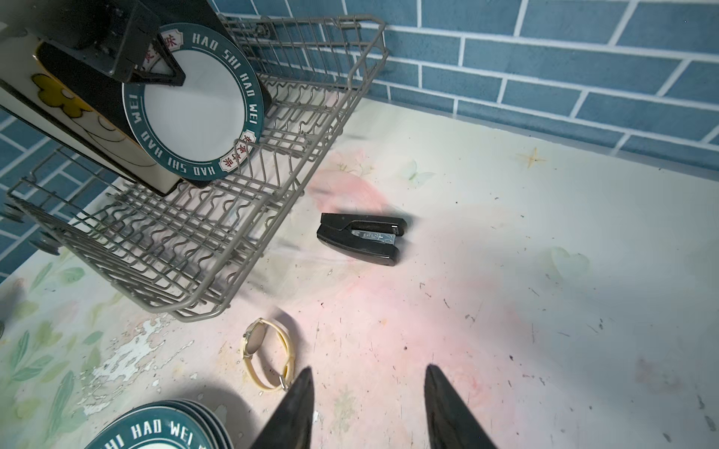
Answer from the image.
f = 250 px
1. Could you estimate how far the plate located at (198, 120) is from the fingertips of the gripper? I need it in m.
The plate located at (198, 120) is 0.400 metres away.
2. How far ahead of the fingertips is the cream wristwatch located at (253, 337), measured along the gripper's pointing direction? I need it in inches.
Looks like 5.1 inches.
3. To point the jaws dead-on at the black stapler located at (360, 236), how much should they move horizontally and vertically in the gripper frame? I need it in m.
To line the gripper up with the black stapler located at (360, 236) in its own frame, it should move 0.004 metres to the left and 0.047 metres down.
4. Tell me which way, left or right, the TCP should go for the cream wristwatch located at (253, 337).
It's left for the cream wristwatch located at (253, 337).
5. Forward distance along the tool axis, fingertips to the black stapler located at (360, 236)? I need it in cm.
Estimated 19.8 centimetres.
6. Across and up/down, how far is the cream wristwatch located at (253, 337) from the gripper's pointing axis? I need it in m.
Go 0.117 metres to the left and 0.124 metres down.
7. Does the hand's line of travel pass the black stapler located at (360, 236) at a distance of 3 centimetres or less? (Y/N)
N
